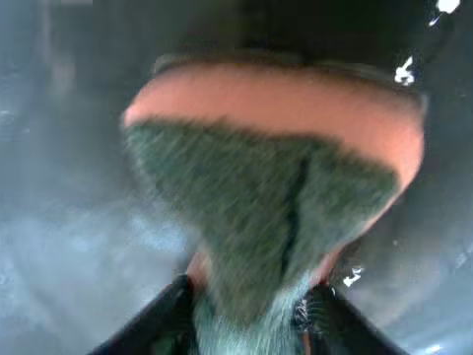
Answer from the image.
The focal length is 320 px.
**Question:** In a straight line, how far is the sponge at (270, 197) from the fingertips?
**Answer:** 0.041 m

